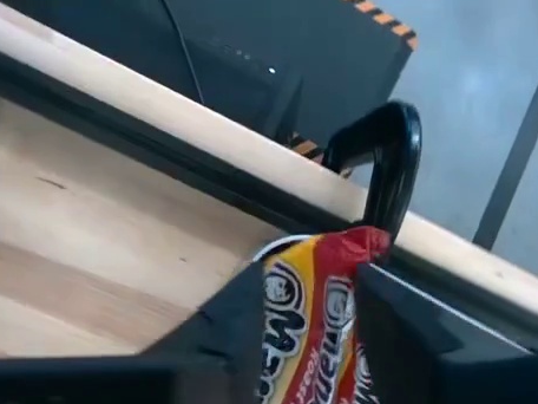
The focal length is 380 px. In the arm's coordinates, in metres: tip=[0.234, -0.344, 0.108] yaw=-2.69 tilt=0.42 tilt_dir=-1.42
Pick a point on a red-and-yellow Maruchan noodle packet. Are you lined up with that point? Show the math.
Red-and-yellow Maruchan noodle packet: at (314, 388)
Where the gripper would land: (310, 273)
Error right in the image ~ 0.001 m
Error up in the image ~ -0.033 m
Image right, in the arm's axes = (cos(yaw), sin(yaw)) = (cos(-2.69), sin(-2.69)) = (-0.900, -0.436)
Image up, in the arm's axes = (-sin(yaw), cos(yaw)) = (0.436, -0.900)
Move = error right * image right + error up * image up = 0.001 * (-0.900, -0.436) + (-0.033) * (0.436, -0.900) = (-0.015, 0.029) m
Goal = tip + move = (0.234, -0.344) + (-0.015, 0.029) = (0.219, -0.315) m
Length of the move = sqrt((-0.015)**2 + 0.029**2) = 0.033 m
Lined up (within 0.02 m)? 0.033 >= 0.02, so no
